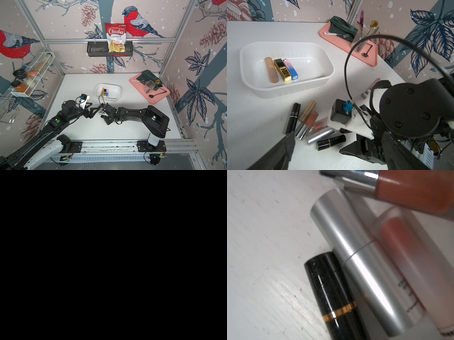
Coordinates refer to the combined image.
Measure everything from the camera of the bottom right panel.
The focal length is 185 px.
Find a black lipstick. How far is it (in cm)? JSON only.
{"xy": [343, 329], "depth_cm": 9.8}
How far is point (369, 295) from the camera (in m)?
0.09
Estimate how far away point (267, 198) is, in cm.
12.0
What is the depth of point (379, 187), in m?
0.09
